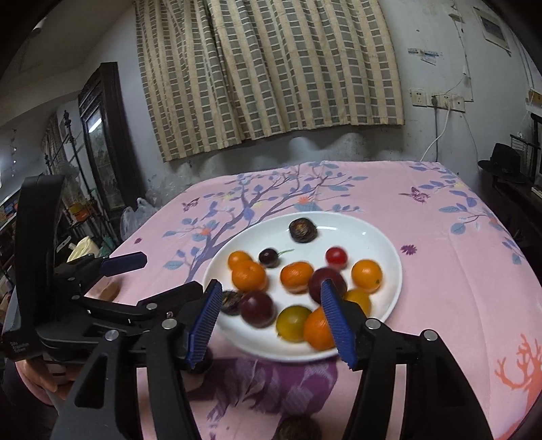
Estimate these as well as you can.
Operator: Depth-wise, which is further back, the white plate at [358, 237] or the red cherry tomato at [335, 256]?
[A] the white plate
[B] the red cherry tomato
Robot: [A] the white plate
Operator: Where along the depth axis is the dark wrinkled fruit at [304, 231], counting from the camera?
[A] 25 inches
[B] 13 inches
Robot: [B] 13 inches
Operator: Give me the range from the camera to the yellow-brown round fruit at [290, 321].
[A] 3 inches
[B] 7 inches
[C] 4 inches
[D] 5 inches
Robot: [B] 7 inches
